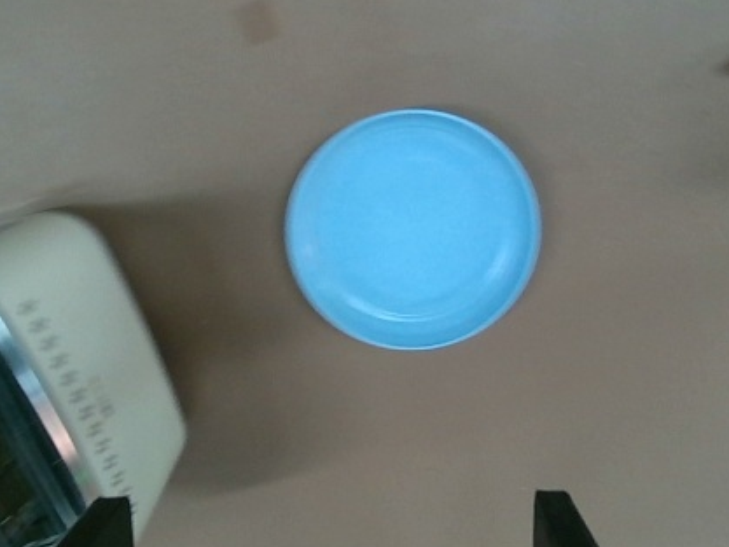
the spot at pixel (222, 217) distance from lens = 22.1 in
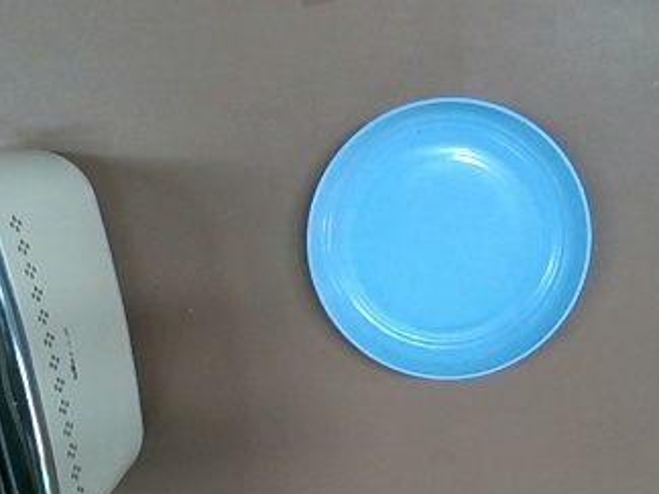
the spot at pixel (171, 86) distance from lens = 22.4 in
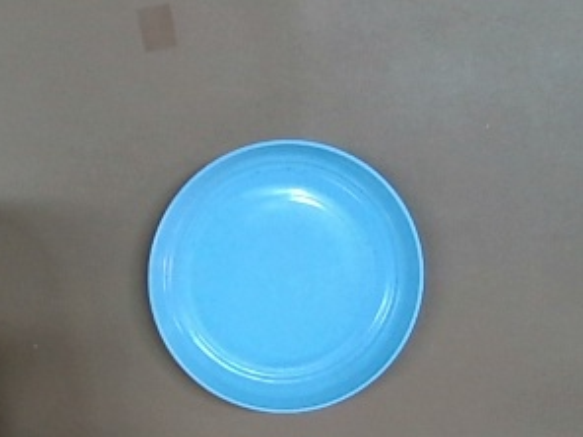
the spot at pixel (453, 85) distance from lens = 23.1 in
